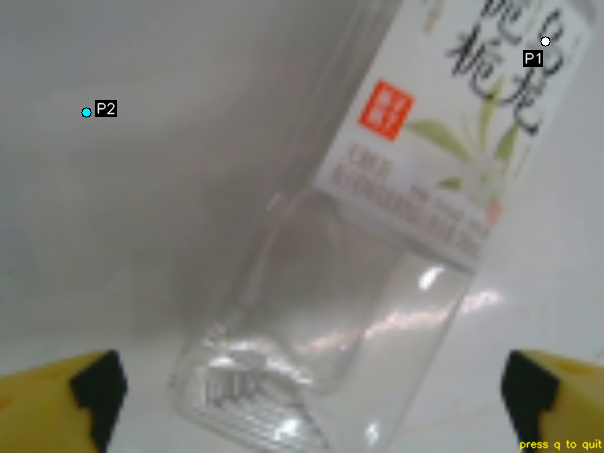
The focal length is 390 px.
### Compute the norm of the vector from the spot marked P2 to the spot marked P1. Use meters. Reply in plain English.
My estimate is 0.147 m.

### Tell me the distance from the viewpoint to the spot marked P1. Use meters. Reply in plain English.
Looks like 0.108 m.

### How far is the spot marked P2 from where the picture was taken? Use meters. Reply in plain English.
Around 0.133 m.

